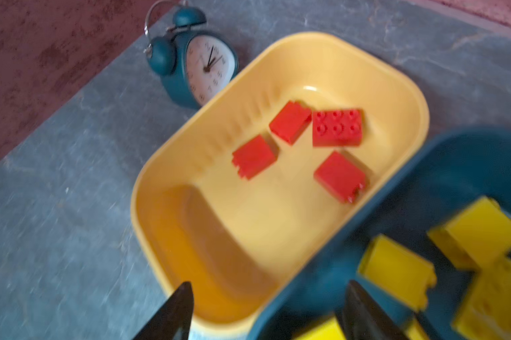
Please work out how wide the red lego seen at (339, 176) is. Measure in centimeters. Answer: 4cm
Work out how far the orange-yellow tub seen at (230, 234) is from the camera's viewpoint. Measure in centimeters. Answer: 24cm
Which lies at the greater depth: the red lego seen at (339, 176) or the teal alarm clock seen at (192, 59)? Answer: the teal alarm clock
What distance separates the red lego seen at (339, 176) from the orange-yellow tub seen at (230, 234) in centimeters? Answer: 13cm
